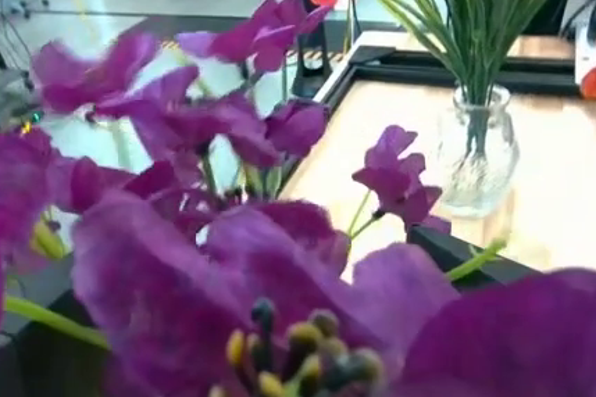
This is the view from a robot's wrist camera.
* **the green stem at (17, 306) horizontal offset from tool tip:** 40 millimetres to the left.
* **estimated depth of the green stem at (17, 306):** 63 millimetres.
